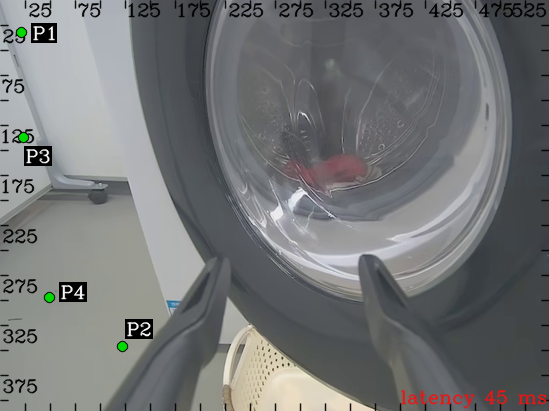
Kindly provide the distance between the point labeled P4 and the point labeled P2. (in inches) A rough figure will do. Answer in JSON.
{"answer_in": 10}

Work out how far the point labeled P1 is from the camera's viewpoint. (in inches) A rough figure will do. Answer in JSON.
{"answer_in": 34}

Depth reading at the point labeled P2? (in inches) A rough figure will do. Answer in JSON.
{"answer_in": 24}

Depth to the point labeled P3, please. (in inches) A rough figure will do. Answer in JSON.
{"answer_in": 37}

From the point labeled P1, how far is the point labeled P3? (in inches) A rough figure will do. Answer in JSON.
{"answer_in": 11}

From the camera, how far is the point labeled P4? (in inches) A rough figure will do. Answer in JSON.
{"answer_in": 29}

